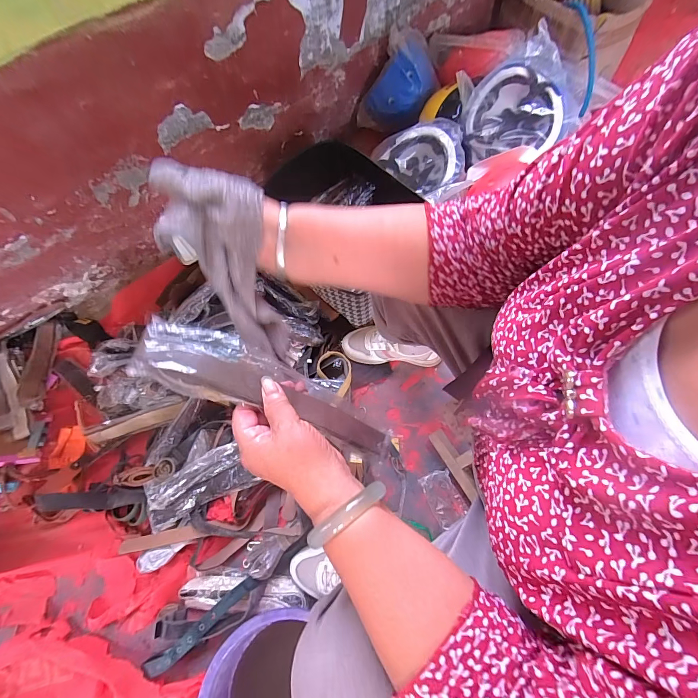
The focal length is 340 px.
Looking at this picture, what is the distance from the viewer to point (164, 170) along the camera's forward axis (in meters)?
0.33

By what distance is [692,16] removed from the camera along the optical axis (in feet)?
4.37

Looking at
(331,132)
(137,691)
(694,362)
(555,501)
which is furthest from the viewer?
(331,132)

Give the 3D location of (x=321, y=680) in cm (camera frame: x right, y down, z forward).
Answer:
(-2.2, 26.1, 27.0)

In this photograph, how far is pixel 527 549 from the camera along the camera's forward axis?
240 millimetres

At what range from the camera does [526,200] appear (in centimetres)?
26.3

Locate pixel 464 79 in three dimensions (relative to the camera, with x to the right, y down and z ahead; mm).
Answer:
(303, -707, 899)

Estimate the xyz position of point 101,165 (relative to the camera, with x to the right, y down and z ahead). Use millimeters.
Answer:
(-555, -411, 769)

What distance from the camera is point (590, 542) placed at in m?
0.20

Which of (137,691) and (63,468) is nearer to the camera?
(137,691)

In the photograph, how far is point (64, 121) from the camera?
679 millimetres

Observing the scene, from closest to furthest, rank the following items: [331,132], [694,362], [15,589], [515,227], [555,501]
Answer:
[694,362] → [555,501] → [515,227] → [15,589] → [331,132]

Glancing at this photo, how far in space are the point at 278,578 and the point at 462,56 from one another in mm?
1382

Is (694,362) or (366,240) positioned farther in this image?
(366,240)

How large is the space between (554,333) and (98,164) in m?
0.96

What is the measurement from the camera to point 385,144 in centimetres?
93.1

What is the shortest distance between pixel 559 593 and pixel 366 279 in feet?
0.93

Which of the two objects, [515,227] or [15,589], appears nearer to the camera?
[515,227]

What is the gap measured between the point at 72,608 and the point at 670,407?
1063mm

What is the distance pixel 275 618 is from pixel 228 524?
0.672 ft

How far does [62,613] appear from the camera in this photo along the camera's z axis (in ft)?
2.35

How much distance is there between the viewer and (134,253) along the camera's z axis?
0.98 metres

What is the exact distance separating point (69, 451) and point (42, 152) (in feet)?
2.16
